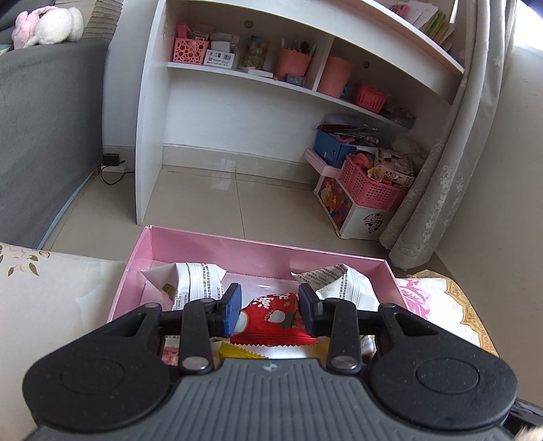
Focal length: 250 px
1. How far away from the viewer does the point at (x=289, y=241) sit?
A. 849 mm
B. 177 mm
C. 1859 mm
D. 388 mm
A
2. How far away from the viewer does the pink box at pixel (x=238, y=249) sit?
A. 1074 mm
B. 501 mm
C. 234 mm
C
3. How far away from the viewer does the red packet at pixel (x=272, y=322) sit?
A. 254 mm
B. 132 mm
B
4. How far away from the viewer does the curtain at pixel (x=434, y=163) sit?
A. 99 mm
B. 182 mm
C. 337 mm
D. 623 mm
D
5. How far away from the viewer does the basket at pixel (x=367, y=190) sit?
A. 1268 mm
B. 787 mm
B
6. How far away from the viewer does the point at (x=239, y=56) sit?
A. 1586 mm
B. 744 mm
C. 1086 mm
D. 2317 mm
B
